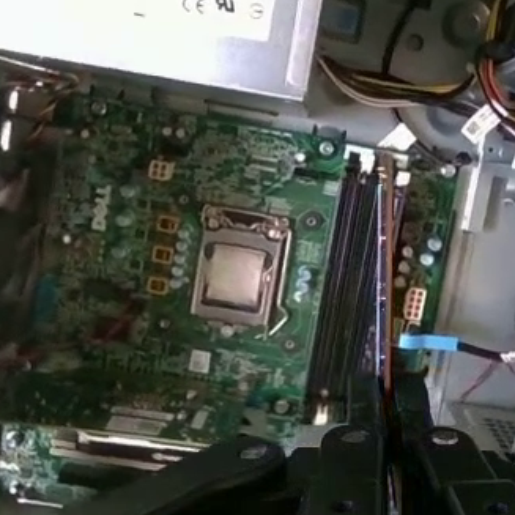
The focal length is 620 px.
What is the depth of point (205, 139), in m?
0.359
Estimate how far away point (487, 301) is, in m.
0.391
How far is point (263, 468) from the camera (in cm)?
10.2
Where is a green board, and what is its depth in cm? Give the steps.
Location: (186, 233)
Opposite edges: (119, 432), (174, 112)
Apparent size = sqrt((174 - 119)^2 + (432 - 112)^2) = 325 px
Actual size ≈ 17.4 cm
Depth = focal length * actual size / apparent size = 620 * 17.4 / 325 = 33.2 cm
